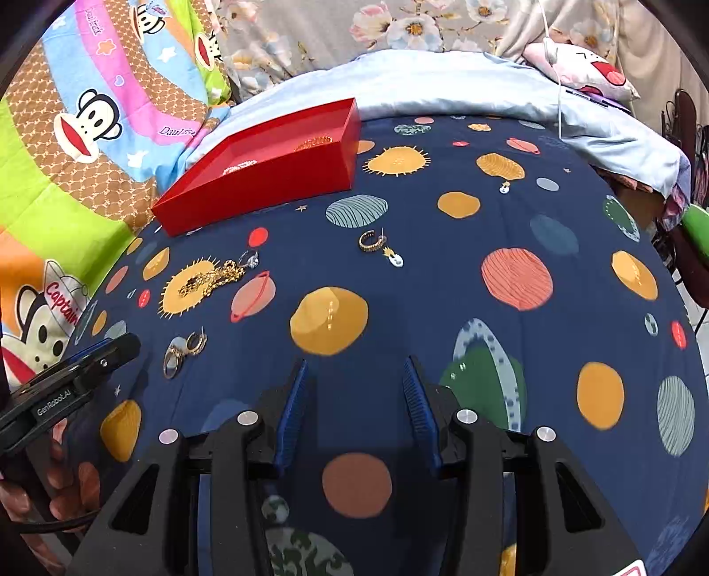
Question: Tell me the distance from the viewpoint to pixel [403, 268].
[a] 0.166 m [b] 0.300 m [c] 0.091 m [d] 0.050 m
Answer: [a] 0.166 m

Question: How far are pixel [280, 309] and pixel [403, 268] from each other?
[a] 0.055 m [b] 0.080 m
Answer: [b] 0.080 m

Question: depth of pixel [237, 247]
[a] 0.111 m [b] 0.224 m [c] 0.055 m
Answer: [b] 0.224 m

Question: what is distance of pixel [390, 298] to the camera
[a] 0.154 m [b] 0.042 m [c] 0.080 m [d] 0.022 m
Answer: [a] 0.154 m

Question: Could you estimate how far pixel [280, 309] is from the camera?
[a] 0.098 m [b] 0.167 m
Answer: [b] 0.167 m

